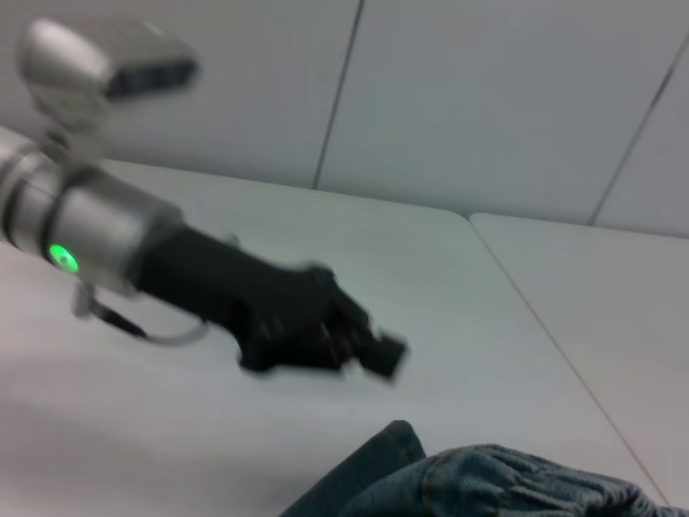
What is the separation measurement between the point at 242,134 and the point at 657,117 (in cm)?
49.1

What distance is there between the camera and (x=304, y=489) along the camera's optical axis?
1.325 ft

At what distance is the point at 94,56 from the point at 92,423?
0.22 m

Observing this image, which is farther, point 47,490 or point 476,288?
point 476,288

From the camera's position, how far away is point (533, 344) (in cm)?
60.4

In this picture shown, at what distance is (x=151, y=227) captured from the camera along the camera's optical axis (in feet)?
1.12

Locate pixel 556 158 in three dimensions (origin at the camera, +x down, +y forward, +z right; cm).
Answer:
(-12.3, 79.9, 25.0)

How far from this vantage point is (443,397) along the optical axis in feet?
1.67

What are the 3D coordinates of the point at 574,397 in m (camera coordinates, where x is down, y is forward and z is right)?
(0.116, 0.551, 0.187)

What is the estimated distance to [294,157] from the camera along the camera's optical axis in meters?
0.75

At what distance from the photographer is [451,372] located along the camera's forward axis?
0.54 metres

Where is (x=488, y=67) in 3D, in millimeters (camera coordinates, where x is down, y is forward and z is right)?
(-212, 720, 150)

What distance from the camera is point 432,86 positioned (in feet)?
2.37

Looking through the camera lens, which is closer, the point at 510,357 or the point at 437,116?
the point at 510,357

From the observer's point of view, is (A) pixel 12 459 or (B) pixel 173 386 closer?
(A) pixel 12 459

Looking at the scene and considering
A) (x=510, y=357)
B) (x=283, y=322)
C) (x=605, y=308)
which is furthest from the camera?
(x=605, y=308)

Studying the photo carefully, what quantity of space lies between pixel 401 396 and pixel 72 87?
0.31 meters

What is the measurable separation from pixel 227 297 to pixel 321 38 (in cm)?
42.3

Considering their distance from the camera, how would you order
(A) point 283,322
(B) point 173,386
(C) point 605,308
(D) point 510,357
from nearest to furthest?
(A) point 283,322 < (B) point 173,386 < (D) point 510,357 < (C) point 605,308

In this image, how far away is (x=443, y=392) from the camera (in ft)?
1.69

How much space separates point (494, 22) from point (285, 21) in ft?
0.72

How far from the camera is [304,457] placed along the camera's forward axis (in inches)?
16.72

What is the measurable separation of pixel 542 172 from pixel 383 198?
198 millimetres
